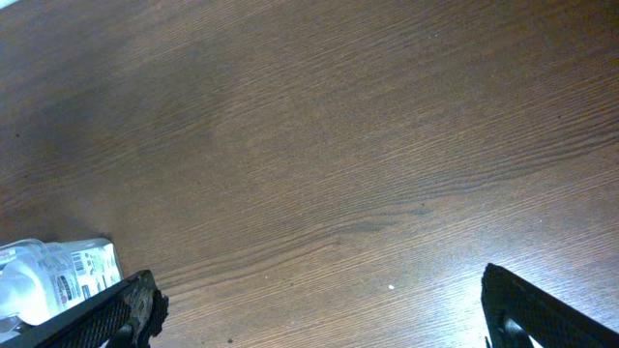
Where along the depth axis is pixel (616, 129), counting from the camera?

30.6 cm.

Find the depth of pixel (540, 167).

31.2 cm.

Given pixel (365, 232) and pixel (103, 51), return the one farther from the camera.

Pixel (103, 51).

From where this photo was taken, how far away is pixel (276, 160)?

34.4 cm.

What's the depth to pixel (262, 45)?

35.5 cm.

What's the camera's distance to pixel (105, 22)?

38.1 cm.

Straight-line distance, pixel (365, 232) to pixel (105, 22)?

39.8 cm.

